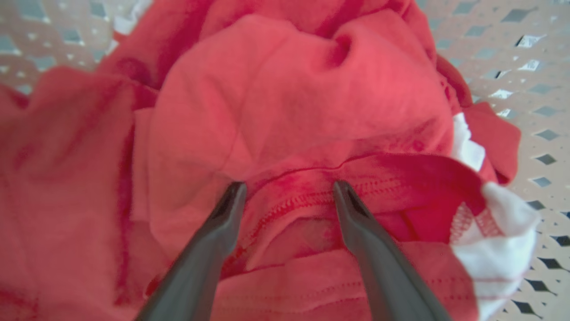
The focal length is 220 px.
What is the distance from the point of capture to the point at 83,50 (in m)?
0.08

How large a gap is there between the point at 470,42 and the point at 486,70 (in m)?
0.02

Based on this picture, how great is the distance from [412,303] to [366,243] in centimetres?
2.1

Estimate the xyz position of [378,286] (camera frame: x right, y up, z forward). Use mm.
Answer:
(28, -34, 64)

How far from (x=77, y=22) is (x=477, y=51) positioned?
0.527 ft

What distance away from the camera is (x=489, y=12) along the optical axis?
80 mm

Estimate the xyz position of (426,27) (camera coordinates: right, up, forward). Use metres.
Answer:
(0.064, 0.064, 0.094)

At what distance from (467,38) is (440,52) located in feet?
0.04

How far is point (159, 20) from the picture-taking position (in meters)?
0.08

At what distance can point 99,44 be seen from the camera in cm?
8.2

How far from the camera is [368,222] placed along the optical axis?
0.261 feet

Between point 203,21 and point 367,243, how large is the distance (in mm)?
107

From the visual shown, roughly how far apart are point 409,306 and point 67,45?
138 millimetres

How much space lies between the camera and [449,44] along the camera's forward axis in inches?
3.92

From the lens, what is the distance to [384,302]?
0.06m

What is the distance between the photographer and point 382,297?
0.202 ft

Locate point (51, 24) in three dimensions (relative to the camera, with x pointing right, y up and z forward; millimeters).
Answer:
(-73, 46, 62)

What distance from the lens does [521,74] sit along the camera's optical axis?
0.09 metres
